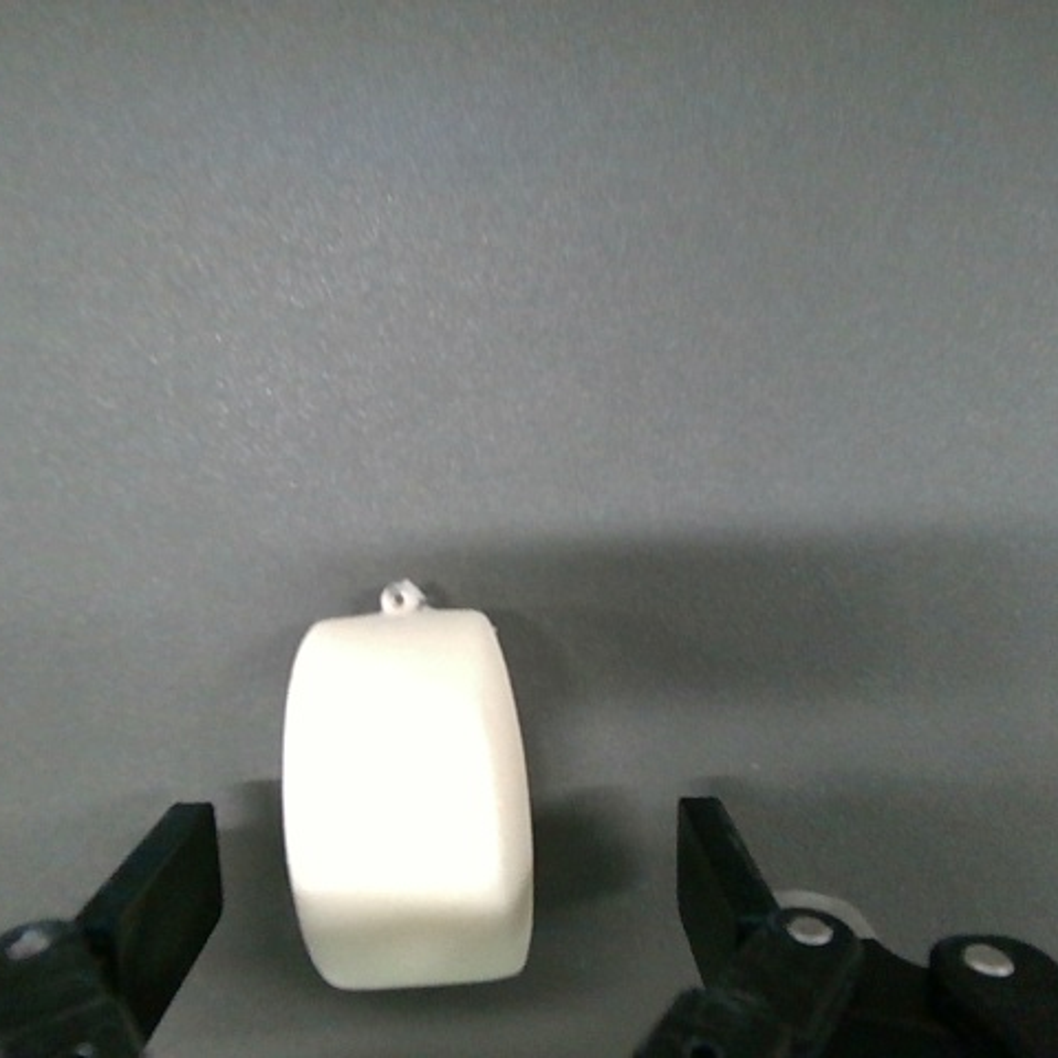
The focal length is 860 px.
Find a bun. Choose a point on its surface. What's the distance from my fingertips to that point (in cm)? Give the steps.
Where the fingertips would meet: pixel (451, 861), depth ≈ 16.4 cm
Bun: pixel (406, 792), depth ≈ 12.5 cm
Forward = object depth − fingertip depth = 12.5 − 16.4 = -3.9 cm
Right of the fingertips ≈ -0.4 cm
Down from the fingertips ≈ -2.5 cm
Total distance = √(forward² + right² + down²) = √((-3.9)² + (-0.4)² + (-2.5)²) = 4.6 cm
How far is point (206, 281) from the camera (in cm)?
15.3
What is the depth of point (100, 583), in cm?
15.8
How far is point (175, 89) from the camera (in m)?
0.151
